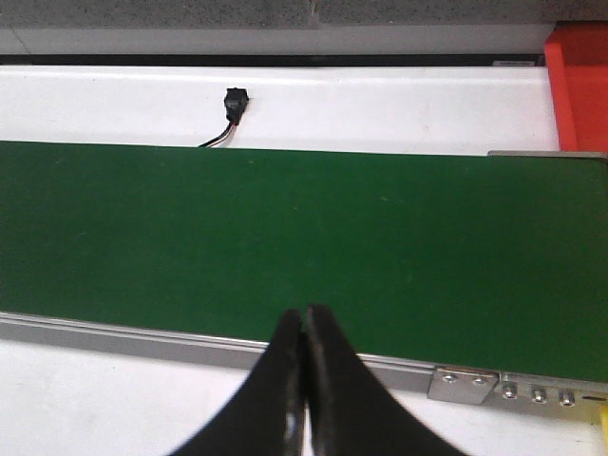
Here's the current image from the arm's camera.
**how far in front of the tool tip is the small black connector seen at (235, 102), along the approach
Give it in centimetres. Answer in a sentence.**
Counting only the direction the gripper points, the small black connector seen at (235, 102) is ahead of the jaw tips by 38.8 centimetres.

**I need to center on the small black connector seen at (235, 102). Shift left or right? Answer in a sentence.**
With the gripper as reference, the small black connector seen at (235, 102) sits to the left.

